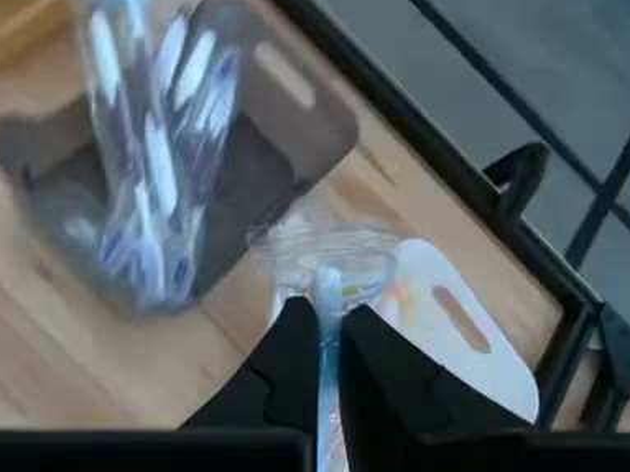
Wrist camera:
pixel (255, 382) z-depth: 6.9cm
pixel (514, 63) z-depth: 211.2cm
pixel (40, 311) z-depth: 31.0cm
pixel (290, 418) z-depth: 6.0cm
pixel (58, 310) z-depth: 31.5cm
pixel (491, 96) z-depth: 201.3cm
